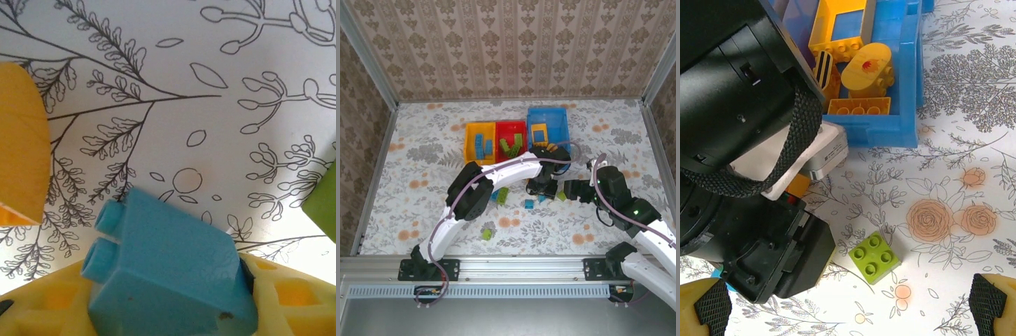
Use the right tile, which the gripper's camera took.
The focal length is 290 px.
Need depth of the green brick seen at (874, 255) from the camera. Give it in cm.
I'd estimate 24.0 centimeters.

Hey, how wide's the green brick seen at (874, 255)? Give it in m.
It's about 0.031 meters across.

